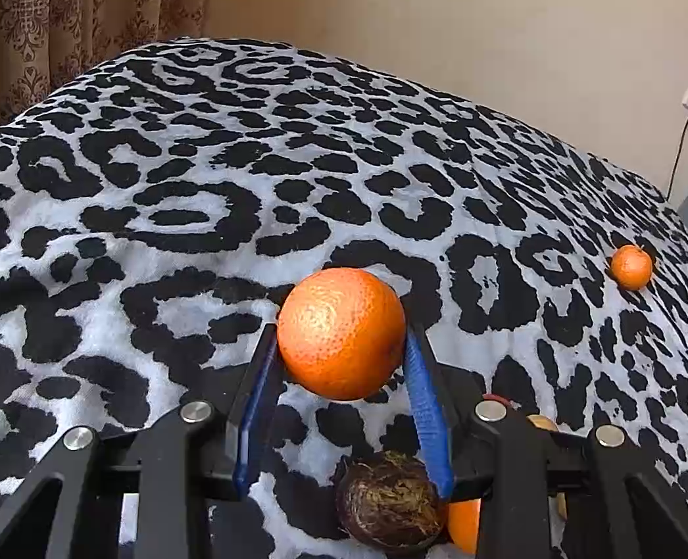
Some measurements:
What is the depth value of the surface at column 227, row 18? No need to be exact.

0.94 m.

the camera and the leopard-print bedspread seen at column 150, row 218 less than 0.1 m apart?

No.

Measure how far the surface at column 227, row 18 and the leopard-print bedspread seen at column 150, row 218 are from each other. No need to be exact.

1.05 m.

What distance separates the surface at column 32, row 258 from the surface at column 60, row 95? No need to be exact.

0.18 m.

